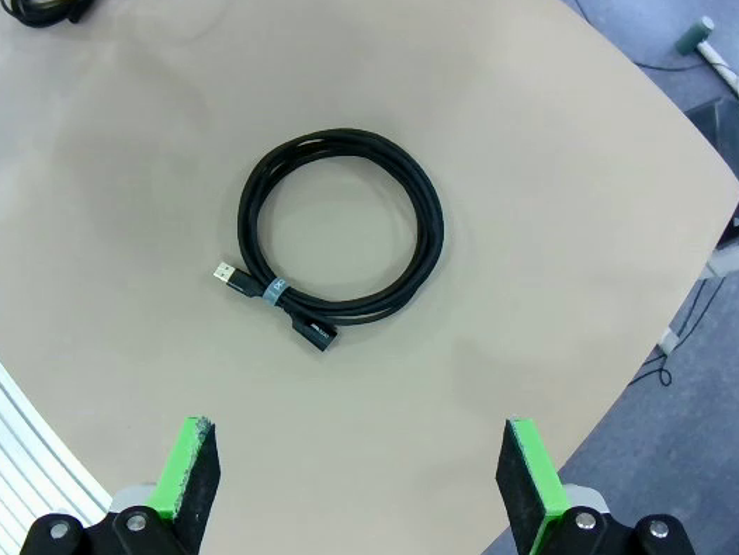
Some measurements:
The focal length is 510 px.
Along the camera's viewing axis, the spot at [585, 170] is 39.8 centimeters out.
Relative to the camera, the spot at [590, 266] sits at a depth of 38.8 centimeters.
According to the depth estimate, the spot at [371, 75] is 40.0 centimeters from the camera.
